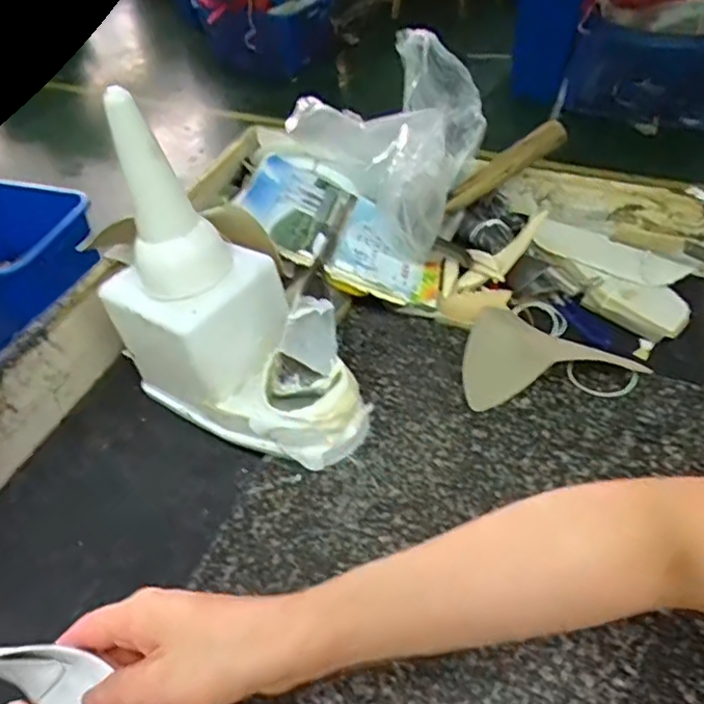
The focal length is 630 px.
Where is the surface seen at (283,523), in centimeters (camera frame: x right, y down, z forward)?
(-5.0, 12.7, 46.8)

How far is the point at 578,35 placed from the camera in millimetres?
2090

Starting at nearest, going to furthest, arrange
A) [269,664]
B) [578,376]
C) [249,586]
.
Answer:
1. [269,664]
2. [249,586]
3. [578,376]

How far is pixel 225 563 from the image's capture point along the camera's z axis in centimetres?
44.9

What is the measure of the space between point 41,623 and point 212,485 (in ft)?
0.492

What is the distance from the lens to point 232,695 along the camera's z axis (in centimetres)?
30.6

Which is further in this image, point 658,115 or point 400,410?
point 658,115

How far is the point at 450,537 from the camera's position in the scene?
1.105 feet

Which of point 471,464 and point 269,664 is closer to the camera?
point 269,664

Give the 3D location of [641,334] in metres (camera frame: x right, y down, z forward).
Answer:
(0.265, -0.016, 0.582)

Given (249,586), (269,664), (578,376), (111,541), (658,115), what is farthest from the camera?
(658,115)

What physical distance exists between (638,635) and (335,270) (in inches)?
14.69

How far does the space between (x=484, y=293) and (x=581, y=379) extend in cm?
13.1

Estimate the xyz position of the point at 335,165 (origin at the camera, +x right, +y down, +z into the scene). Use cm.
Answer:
(-1.7, -19.7, 67.1)

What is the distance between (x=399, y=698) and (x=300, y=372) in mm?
235

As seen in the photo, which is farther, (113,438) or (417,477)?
(113,438)

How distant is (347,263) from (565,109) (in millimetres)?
1929

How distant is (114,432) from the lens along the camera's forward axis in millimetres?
552

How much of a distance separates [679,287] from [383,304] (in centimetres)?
27.5

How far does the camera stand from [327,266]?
23.13 inches

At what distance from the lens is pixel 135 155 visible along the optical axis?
1.411 ft

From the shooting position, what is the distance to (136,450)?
0.539 m

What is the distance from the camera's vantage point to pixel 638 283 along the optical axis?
0.585m
